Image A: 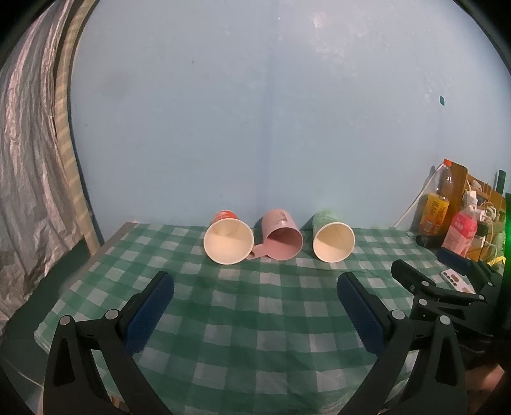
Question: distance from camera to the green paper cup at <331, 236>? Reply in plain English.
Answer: It's roughly 40.9 centimetres from the lens.

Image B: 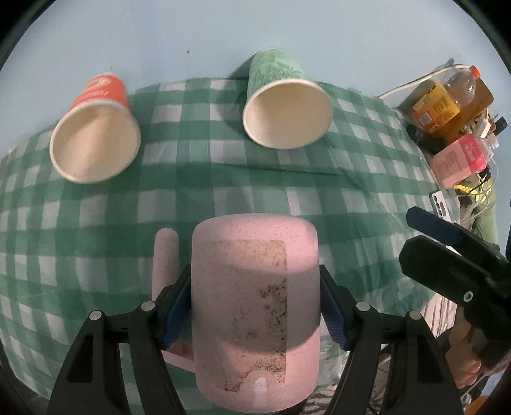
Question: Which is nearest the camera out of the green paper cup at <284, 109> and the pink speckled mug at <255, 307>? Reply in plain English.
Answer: The pink speckled mug.

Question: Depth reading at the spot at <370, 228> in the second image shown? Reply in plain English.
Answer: Approximately 20.0 centimetres.

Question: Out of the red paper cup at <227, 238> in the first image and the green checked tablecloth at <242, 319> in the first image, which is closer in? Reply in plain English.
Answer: I'd say the green checked tablecloth.

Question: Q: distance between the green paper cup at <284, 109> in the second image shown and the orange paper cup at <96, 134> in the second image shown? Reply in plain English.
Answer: Around 20.7 centimetres.

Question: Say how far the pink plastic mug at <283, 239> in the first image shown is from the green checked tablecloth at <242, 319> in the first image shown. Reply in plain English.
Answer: I get 19.5 centimetres.

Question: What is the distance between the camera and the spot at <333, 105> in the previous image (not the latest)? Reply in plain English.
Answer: Looks like 36.2 centimetres.

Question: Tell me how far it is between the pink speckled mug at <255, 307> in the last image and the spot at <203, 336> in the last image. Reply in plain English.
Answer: approx 2.8 centimetres

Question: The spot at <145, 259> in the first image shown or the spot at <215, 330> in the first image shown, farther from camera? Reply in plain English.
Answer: It would be the spot at <145, 259> in the first image shown.

